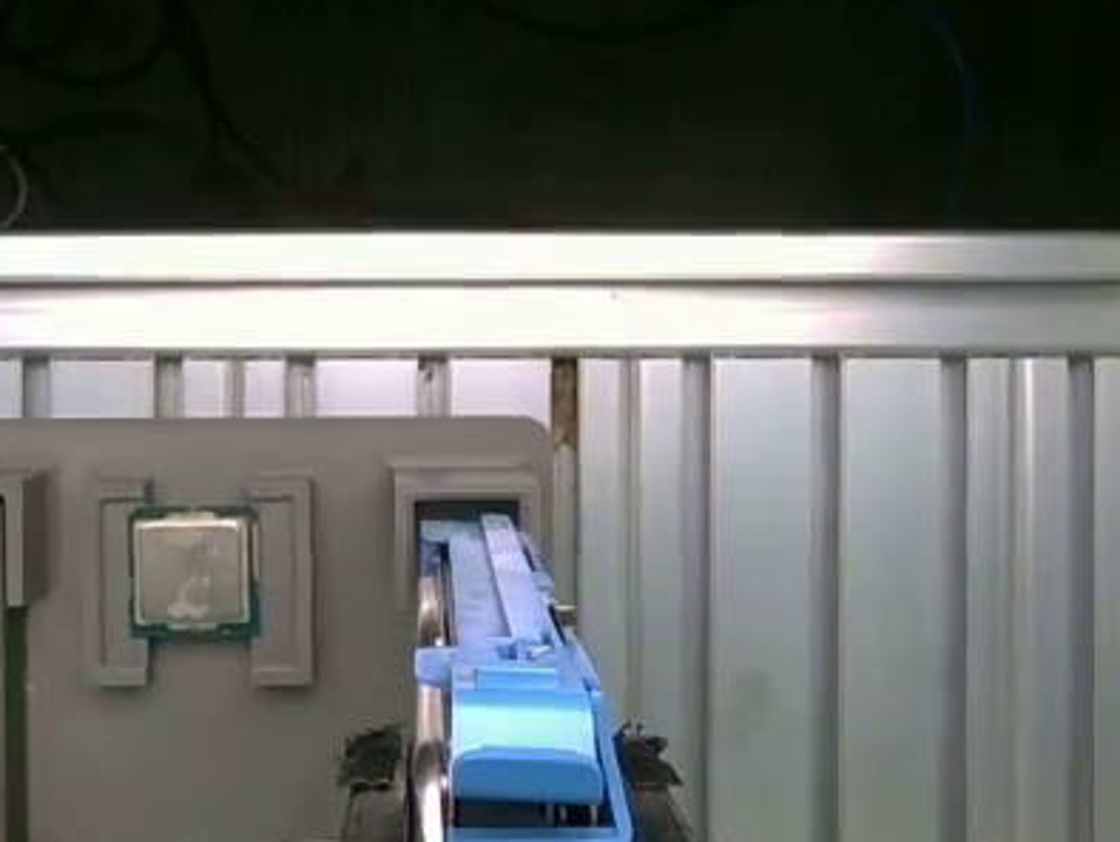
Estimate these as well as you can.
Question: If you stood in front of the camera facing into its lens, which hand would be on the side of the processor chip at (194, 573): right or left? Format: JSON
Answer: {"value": "right"}

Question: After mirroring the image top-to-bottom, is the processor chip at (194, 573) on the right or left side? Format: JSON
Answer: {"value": "left"}

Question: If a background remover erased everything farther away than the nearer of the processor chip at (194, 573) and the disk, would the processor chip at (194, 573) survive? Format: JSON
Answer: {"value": "no"}

